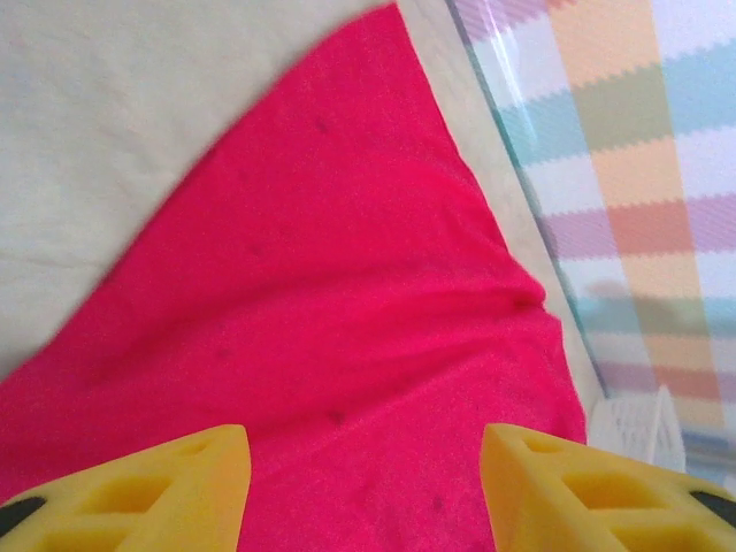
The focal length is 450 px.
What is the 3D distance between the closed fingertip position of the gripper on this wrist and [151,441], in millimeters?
189

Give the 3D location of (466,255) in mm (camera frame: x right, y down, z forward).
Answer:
(107, -22, 462)

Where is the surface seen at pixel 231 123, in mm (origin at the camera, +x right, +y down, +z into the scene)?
(-81, -97, 282)

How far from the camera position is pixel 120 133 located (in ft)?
0.770

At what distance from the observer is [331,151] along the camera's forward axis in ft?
1.105

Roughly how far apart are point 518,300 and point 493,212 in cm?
11.0

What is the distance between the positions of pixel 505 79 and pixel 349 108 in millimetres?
275

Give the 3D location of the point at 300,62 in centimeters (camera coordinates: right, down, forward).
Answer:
(-4.3, -15.3, 32.0)

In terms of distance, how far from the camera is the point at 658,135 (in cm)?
49.7

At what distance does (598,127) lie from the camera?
1.711ft

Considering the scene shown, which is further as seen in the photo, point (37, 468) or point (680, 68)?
point (680, 68)

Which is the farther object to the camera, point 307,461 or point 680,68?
point 680,68

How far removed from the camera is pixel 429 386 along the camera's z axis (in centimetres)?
41.5

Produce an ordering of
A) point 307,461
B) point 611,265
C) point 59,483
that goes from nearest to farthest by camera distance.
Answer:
point 59,483, point 307,461, point 611,265

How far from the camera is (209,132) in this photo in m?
0.271

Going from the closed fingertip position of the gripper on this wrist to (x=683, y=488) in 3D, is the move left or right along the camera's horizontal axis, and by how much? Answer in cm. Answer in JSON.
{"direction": "right", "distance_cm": 4.5}

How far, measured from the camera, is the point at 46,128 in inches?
8.32

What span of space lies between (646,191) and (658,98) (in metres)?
0.121

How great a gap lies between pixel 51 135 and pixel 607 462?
25.4 cm

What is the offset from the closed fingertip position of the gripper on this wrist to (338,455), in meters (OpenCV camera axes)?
(-0.018, 0.097, 0.240)

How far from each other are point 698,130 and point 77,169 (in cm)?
56.9

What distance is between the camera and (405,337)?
39.0cm

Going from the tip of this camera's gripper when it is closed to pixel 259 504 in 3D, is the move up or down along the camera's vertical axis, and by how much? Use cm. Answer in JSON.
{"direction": "down", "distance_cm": 10.7}

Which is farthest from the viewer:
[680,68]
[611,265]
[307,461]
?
[611,265]

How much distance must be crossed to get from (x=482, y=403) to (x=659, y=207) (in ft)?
1.102

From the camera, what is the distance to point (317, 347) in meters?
0.321
